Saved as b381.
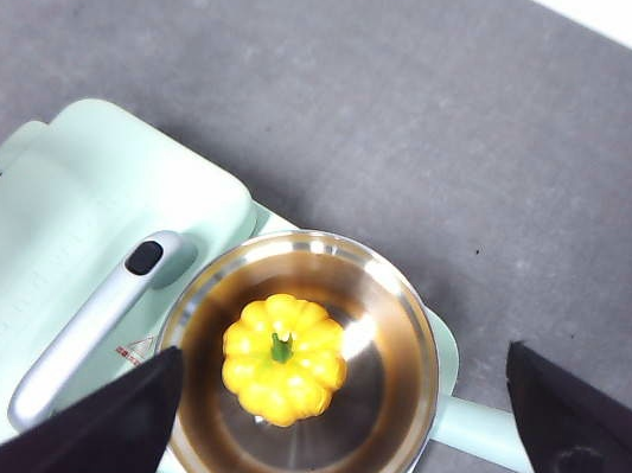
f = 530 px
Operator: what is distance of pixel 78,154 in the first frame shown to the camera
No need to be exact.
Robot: 39 centimeters
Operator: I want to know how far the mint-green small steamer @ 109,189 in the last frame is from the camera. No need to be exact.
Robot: 38 centimeters
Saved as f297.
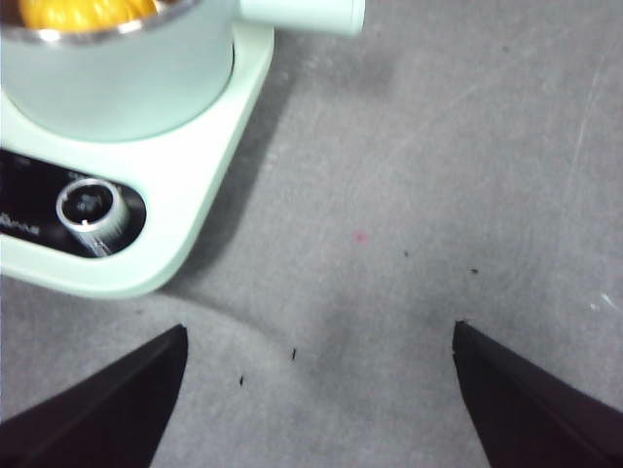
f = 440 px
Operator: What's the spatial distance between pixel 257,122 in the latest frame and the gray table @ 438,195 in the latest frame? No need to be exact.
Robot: 16 centimeters
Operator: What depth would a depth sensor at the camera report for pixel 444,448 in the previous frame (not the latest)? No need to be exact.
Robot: 41 centimeters
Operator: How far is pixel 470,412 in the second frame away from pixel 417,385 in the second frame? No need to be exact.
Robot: 19 centimeters
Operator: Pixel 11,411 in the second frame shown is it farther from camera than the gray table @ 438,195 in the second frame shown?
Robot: Nope
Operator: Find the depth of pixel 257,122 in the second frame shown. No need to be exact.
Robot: 37 centimeters
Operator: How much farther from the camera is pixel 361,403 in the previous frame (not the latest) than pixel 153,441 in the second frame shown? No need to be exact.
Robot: 22 centimeters
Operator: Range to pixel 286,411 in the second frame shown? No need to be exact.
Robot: 28 centimeters
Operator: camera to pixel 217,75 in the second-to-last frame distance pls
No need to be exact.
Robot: 53 centimeters
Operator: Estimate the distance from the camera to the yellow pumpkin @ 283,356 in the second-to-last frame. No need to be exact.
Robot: 32 centimeters
